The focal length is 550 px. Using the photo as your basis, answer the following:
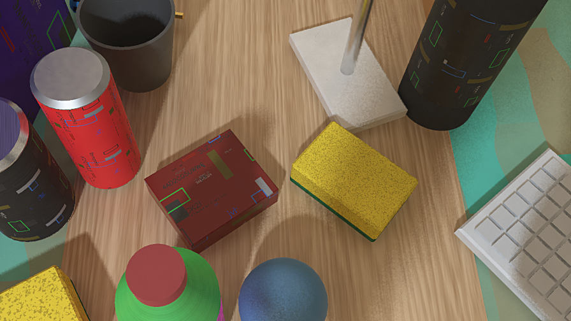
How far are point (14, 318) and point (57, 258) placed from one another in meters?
0.071

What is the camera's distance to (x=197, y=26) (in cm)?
56.8

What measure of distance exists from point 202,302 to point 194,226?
133 mm

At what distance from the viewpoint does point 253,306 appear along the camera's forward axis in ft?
1.250

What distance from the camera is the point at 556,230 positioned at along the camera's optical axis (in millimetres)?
467

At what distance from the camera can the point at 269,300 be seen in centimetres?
37.6

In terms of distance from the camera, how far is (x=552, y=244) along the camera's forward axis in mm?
460

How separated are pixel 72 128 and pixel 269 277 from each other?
0.173 m

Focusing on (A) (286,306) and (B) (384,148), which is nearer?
(A) (286,306)

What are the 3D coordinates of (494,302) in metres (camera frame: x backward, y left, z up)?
(-0.453, -0.173, -0.118)

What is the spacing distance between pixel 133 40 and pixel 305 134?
195mm

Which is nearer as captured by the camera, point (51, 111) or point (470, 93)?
point (51, 111)

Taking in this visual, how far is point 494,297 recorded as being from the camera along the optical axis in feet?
1.494

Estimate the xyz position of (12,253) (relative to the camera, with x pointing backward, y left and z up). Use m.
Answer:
(-0.447, 0.223, -0.076)

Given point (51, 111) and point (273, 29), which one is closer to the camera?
point (51, 111)

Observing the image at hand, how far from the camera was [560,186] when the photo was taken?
487 mm

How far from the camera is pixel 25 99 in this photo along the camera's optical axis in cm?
48.3

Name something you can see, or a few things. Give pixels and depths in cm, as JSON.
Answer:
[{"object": "box", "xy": [211, 191], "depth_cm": 45.2}, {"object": "sponge", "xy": [352, 180], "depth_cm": 46.2}, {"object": "can", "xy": [87, 114], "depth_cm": 37.3}, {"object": "cup", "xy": [130, 31], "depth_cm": 53.1}]
